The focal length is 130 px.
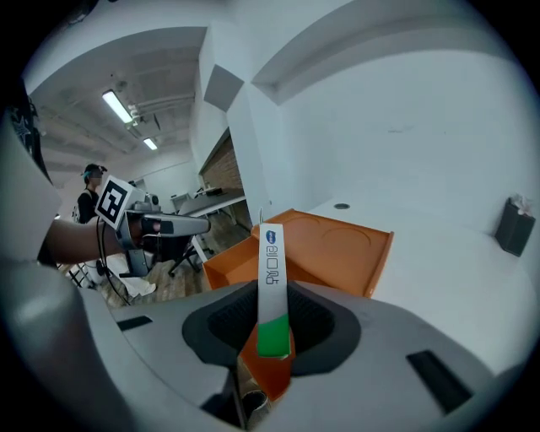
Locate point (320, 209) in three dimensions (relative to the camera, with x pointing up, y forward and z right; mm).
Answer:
(25, 477, 181)

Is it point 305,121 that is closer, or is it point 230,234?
point 305,121

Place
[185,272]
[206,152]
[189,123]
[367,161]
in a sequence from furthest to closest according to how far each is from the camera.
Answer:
[189,123] → [206,152] → [185,272] → [367,161]

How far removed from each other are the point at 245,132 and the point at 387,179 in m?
0.67

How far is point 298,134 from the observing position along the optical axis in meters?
0.52

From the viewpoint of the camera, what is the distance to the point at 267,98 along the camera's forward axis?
50.3 centimetres

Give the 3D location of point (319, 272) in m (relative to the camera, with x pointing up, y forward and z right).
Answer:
(-0.065, 0.136, 0.053)

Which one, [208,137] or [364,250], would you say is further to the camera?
[208,137]

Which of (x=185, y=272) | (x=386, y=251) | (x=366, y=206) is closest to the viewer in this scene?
(x=386, y=251)

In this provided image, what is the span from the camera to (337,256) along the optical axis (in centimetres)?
15.1

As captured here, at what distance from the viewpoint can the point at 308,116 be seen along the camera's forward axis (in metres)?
0.43

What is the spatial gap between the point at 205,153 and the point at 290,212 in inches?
85.10

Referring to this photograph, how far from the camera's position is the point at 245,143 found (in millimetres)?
648

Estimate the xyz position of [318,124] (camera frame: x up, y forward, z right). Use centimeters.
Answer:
(35.5, 41.6, 17.4)

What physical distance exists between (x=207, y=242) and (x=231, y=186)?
2.849 feet

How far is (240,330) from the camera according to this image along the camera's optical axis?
7.2 cm

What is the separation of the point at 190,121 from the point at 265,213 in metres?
3.48

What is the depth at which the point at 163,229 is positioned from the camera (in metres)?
0.15

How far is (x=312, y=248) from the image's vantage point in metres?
0.17

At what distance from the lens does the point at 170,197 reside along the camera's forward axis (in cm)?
419.7

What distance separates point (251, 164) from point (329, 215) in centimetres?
51.8

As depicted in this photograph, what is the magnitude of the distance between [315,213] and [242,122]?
0.60 m

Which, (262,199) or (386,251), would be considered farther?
(262,199)
